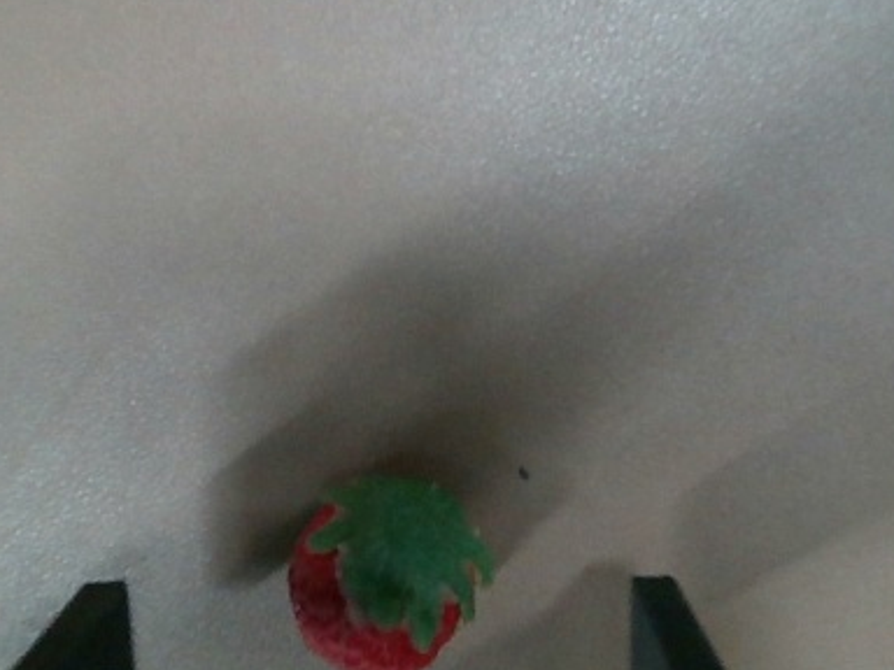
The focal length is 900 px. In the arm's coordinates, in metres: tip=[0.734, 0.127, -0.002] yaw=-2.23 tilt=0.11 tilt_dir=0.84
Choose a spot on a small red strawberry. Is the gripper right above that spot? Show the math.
Small red strawberry: at (392, 561)
Where the gripper would land: (381, 596)
Error right in the image ≈ 0.006 m
Error up in the image ≈ 0.016 m
Image right, in the arm's axes = (cos(yaw), sin(yaw)) = (cos(-2.23), sin(-2.23)) = (-0.612, -0.790)
Image up, in the arm's axes = (-sin(yaw), cos(yaw)) = (0.790, -0.612)
Move = error right × image right + error up × image up = 0.006 × (-0.612, -0.790) + 0.016 × (0.790, -0.612) = (0.009, -0.015) m
New position = tip + move = (0.734, 0.127) + (0.009, -0.015) = (0.743, 0.112) m
Distance to move = √(0.009² + (-0.015)²) = 0.017 m
Lined up (within 0.02 m)? 0.017 < 0.02, so yes
